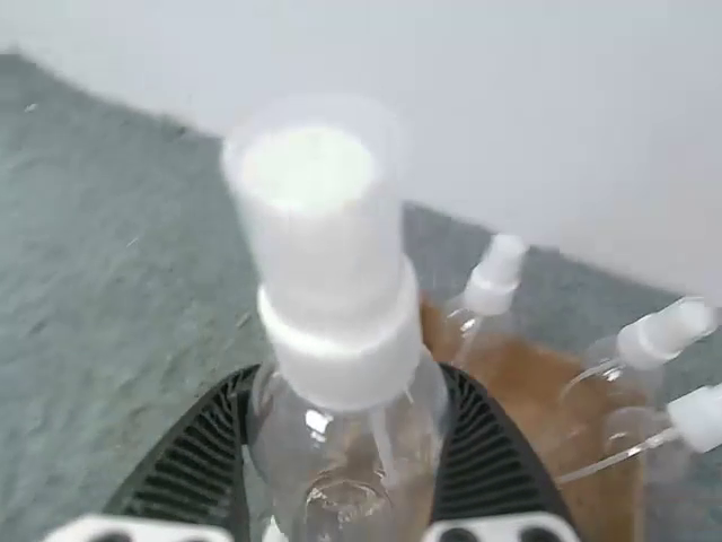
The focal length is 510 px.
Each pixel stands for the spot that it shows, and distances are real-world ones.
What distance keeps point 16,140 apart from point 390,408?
0.557m

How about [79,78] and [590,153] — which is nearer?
[590,153]

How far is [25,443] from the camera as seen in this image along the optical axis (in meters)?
0.313

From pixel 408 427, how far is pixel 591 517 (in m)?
0.275

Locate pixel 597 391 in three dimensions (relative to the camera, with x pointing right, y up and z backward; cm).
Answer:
(15.7, -8.3, -35.5)

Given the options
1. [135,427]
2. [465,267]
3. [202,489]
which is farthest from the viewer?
[465,267]

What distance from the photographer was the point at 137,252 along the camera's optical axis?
41.4 centimetres

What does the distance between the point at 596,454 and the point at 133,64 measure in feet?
1.808

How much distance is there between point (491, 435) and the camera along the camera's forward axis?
100 mm

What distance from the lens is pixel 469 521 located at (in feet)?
0.273

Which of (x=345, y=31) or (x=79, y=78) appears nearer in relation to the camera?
(x=345, y=31)

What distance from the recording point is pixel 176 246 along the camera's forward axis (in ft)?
1.374

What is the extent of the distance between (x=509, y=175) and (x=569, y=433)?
215mm

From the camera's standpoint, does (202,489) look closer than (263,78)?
Yes

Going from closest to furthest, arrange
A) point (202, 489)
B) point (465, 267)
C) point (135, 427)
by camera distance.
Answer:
1. point (202, 489)
2. point (135, 427)
3. point (465, 267)

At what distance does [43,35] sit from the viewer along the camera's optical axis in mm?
566

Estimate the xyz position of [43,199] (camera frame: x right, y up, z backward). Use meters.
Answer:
(-0.288, 0.064, -0.448)

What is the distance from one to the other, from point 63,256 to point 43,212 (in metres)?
0.061

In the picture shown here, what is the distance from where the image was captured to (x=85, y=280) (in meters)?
0.393

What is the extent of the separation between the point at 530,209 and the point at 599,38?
14.9 centimetres

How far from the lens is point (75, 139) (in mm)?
501

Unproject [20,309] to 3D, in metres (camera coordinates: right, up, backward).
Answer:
(-0.258, -0.028, -0.375)

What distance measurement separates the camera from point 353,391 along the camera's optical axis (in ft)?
0.276
